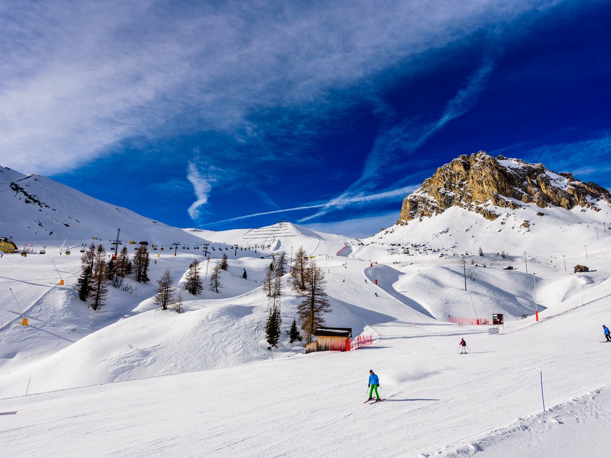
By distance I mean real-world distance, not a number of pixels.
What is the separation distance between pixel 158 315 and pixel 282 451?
43864mm

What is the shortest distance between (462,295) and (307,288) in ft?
116

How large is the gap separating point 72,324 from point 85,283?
9.99 m

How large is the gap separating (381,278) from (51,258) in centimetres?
7752

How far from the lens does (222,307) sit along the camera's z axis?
4591 cm

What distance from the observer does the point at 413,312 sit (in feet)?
178

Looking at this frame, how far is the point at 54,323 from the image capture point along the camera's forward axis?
49.1 metres

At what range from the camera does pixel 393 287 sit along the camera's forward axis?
7271 cm

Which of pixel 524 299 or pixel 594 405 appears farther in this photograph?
pixel 524 299

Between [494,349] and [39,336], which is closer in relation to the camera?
[494,349]

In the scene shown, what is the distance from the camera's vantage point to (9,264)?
66.4 m

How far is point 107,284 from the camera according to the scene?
66681 millimetres

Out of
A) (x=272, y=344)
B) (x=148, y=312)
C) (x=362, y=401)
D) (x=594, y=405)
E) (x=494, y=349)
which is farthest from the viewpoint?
(x=148, y=312)

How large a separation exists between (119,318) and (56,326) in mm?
9025

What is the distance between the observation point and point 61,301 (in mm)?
54559

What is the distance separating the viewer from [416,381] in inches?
657

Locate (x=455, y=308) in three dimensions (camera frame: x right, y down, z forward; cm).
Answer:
(2864, 1531, 6215)

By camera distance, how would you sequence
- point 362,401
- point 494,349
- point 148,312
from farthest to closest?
point 148,312, point 494,349, point 362,401

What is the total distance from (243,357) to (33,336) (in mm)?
30903

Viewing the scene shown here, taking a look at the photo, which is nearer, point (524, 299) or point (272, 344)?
point (272, 344)

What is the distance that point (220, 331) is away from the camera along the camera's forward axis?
3985cm

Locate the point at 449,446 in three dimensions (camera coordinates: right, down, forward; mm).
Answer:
(3495, 5271, 7897)

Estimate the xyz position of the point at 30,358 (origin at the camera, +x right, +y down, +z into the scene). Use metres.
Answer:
(-33.35, 15.77, 40.59)
